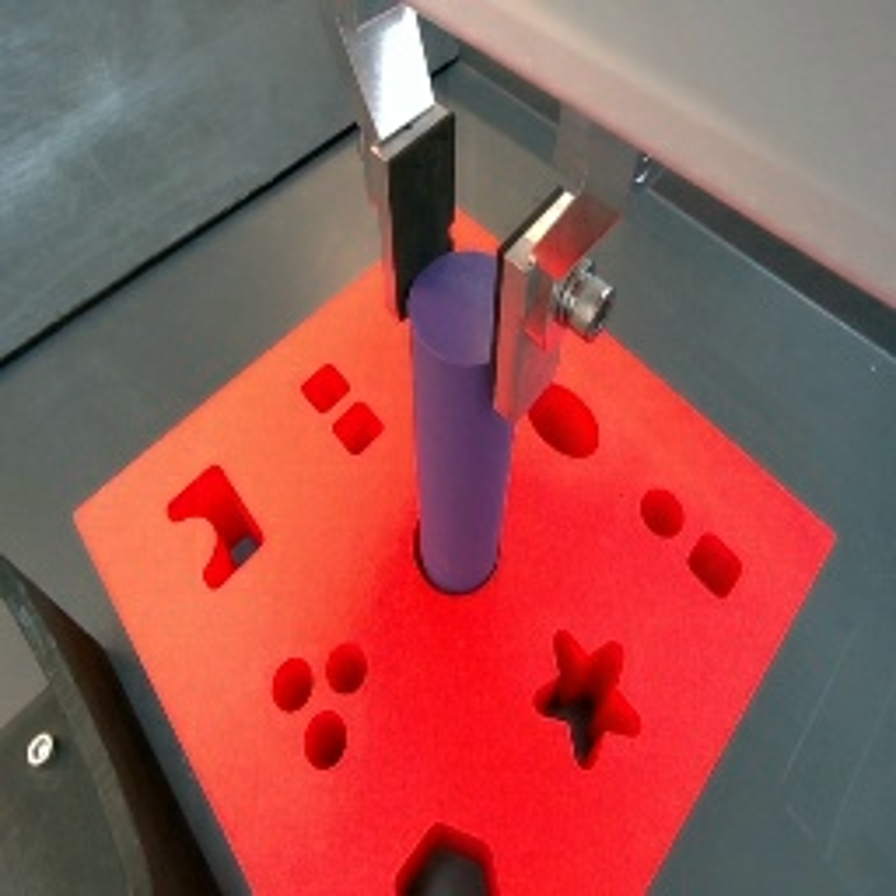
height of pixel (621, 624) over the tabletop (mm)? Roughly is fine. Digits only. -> 49
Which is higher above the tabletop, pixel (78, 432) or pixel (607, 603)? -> pixel (607, 603)
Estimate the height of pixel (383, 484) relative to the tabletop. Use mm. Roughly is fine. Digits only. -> 48
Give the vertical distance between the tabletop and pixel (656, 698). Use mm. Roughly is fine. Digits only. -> 49
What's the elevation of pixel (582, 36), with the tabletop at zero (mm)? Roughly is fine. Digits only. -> 214
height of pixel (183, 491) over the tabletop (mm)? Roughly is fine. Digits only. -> 47
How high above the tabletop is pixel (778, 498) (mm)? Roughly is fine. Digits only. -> 49
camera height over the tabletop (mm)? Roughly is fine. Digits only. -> 250
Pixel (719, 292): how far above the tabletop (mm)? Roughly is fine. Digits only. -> 0
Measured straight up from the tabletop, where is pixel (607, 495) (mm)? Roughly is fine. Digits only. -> 49
